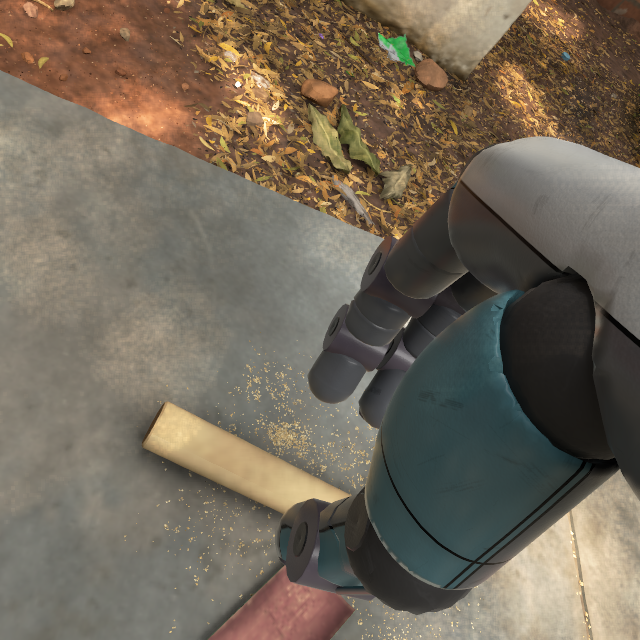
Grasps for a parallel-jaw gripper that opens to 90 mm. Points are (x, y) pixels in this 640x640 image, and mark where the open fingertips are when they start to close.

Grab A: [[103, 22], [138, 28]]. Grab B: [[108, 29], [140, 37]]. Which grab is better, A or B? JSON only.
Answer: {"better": "B", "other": "misses"}

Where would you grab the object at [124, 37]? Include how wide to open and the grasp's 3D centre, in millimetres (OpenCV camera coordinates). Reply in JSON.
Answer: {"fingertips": [[112, 31], [135, 36]], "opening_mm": 38, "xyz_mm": [-337, -492, 1035]}

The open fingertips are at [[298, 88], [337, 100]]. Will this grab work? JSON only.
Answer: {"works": true}

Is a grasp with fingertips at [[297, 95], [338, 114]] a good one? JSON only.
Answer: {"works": false, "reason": "slips"}

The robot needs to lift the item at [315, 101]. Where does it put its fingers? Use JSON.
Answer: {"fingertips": [[299, 79], [333, 108]]}

